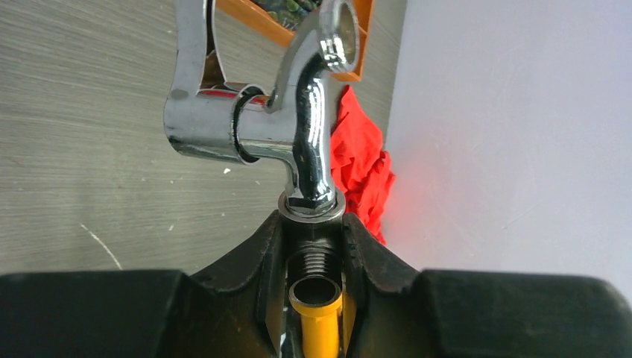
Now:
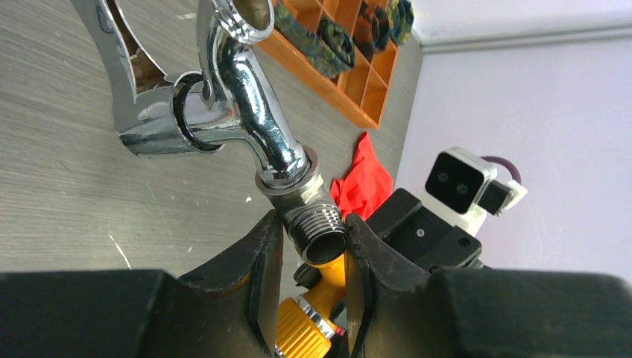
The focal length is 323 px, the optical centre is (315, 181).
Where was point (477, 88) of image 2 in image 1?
[466, 24]
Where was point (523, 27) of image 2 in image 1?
out of view
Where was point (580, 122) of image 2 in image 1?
[577, 51]
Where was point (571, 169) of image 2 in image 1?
[566, 104]
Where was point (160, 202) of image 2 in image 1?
[130, 185]
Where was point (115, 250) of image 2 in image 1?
[90, 238]
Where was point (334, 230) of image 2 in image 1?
moved
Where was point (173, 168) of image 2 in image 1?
[138, 149]
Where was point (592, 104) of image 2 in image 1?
[590, 29]
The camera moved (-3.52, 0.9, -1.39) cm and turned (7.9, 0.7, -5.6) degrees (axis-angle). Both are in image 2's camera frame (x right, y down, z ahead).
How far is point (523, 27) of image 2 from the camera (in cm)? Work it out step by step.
Same point in image 1: out of view, so can't triangulate
Estimated depth ≈ 75.7 cm
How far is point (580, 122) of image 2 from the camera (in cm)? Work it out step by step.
Same point in image 1: (577, 51)
Lens distortion: small
Without the rotation = (577, 51) rotated by (-7.9, -0.7, 5.6) degrees = (569, 125)
Shift in x = 569 − 580 = -11 px
Pixels from centre = 569 − 315 = 254 px
Depth = (focal length × move right − pixels from centre × move ahead) ÷ shift = (323 × (-3.52) − 254 × (-1.39)) ÷ (-11) = (-1136.96 − (-353.06)) ÷ (-11) = -783.9 ÷ (-11) = 71.3 cm
